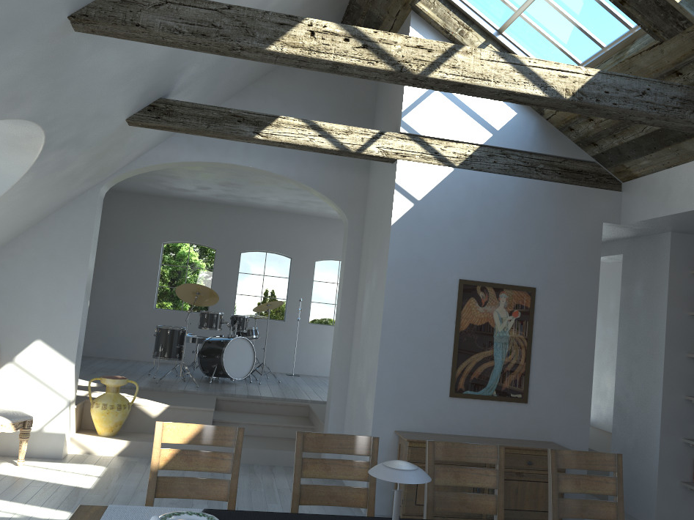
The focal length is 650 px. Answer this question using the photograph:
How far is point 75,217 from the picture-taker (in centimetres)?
650

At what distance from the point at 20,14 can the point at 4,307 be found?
13.0ft

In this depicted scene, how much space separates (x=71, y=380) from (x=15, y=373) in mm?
517

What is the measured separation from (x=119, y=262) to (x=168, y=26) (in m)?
8.58

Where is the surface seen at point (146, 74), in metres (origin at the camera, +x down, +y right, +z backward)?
(-1.39, -1.50, -4.87)

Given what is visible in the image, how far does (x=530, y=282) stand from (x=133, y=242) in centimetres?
786

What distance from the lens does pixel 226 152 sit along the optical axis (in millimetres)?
6808

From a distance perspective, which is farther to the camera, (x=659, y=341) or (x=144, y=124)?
(x=659, y=341)

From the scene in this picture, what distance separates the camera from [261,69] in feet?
21.9

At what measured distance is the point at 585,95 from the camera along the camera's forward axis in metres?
4.00

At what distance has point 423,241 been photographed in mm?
5794

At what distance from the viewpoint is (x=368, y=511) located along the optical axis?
3516 mm

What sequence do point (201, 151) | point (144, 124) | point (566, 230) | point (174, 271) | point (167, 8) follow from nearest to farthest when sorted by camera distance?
point (167, 8) < point (144, 124) < point (566, 230) < point (201, 151) < point (174, 271)

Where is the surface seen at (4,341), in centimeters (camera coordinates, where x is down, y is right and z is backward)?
(79, -332, -631)

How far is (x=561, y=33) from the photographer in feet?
17.7

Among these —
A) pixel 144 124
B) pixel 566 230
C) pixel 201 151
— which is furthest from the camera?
pixel 201 151

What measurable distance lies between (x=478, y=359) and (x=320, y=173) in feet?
8.53

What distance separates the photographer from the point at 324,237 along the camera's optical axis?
12.2 m

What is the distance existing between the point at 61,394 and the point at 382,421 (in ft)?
10.5

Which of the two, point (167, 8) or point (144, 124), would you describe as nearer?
point (167, 8)

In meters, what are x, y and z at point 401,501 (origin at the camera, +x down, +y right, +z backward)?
(1.97, 0.45, -5.31)

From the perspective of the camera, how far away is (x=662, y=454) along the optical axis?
6064 mm
